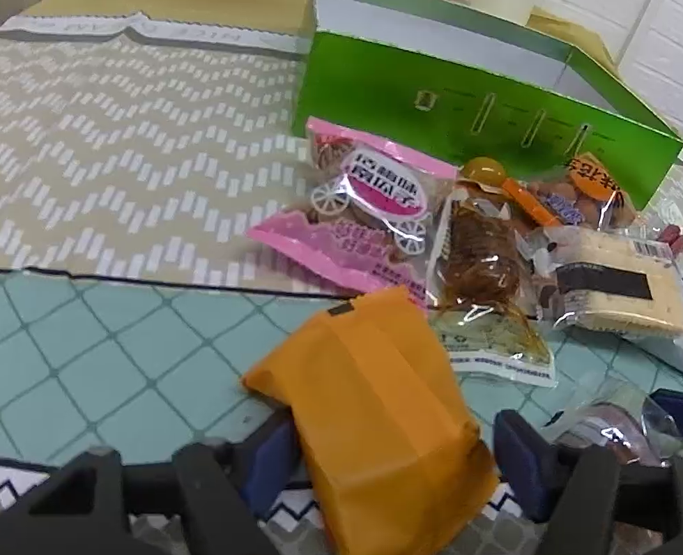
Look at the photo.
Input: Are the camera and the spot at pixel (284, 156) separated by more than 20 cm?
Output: yes
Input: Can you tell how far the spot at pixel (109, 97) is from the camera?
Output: around 29.9 cm
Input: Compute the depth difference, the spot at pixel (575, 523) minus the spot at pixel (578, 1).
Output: around -67.6 cm
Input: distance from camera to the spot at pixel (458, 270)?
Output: around 22.3 cm
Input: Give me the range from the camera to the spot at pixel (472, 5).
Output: around 65.1 cm
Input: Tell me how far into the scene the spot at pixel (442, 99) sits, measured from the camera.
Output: around 29.2 cm
